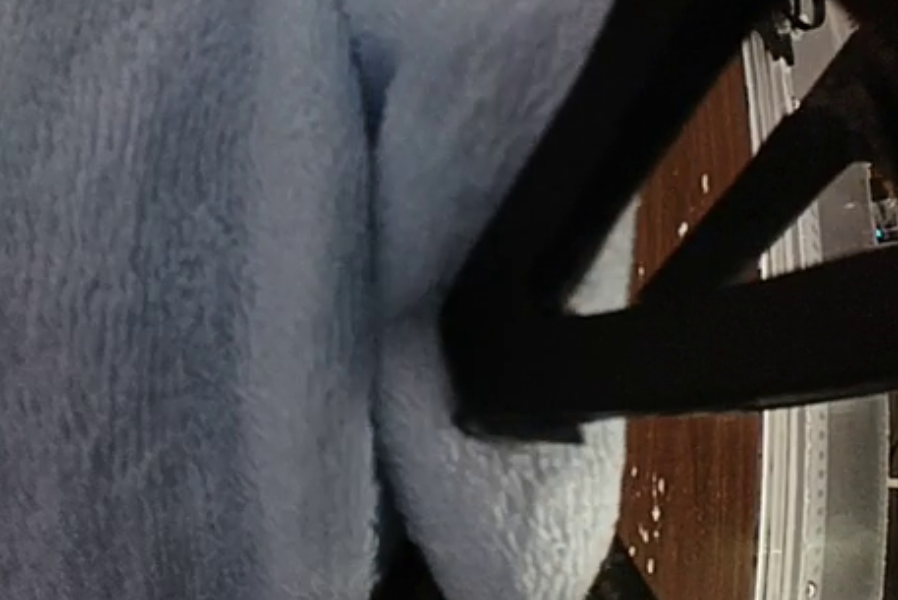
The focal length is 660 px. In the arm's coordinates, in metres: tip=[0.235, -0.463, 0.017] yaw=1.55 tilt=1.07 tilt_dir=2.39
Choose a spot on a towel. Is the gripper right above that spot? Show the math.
Towel: at (199, 130)
Going straight down, the gripper lands at: (479, 547)
Gap right in the picture: about -0.055 m
Gap up in the picture: about 0.052 m
Picture right, in the arm's axes = (cos(yaw), sin(yaw)) = (cos(1.55), sin(1.55)) = (0.021, 1.000)
Picture up, in the arm's axes = (-sin(yaw), cos(yaw)) = (-1.000, 0.021)
Move = gap right * picture right + gap up * picture up = -0.055 * (0.021, 1.000) + 0.052 * (-1.000, 0.021) = (-0.053, -0.054) m
Goal = tip + move = (0.235, -0.463) + (-0.053, -0.054) = (0.182, -0.517) m
Distance to move = sqrt((-0.053)^2 + (-0.054)^2) = 0.076 m
Lined up (within 0.02 m)? 0.076 >= 0.02, so no
